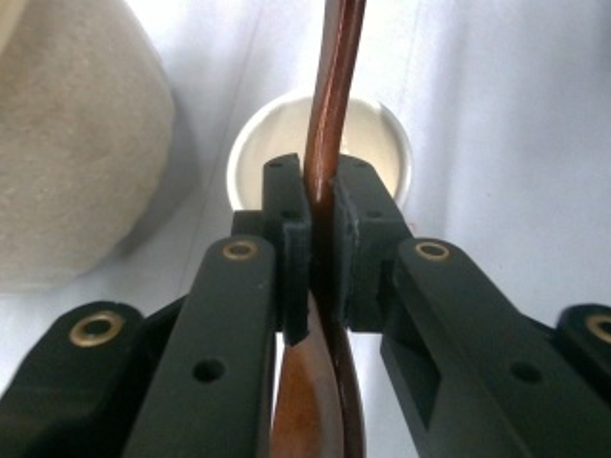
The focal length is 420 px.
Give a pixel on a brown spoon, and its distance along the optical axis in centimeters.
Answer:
(335,115), 9.5 centimeters

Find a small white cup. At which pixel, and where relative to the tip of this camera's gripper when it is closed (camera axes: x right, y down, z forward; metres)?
(377,142), offset (0.026, -0.026, 0.039)

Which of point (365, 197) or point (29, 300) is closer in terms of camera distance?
point (365, 197)

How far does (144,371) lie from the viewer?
2.49 inches

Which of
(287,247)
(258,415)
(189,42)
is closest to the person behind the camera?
(258,415)

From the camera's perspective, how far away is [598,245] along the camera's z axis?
18.5 centimetres

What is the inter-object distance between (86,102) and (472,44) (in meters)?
0.190

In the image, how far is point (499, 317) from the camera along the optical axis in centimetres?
6.4

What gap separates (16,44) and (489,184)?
192 mm

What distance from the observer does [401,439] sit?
0.577 feet

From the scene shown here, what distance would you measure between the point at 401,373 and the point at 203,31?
242 millimetres

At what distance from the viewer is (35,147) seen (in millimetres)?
129

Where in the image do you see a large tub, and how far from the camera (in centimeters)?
(21,189), 13.2 centimeters

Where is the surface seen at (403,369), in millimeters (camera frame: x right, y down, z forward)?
(19, 27, 80)

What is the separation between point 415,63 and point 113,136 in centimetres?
15.7

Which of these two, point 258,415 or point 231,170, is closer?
point 258,415

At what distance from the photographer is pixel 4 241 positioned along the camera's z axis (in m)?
0.142

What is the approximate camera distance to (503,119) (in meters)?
0.207

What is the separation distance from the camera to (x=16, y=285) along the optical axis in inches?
6.71

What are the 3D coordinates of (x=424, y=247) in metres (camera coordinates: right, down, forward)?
(0.023, 0.004, 0.082)
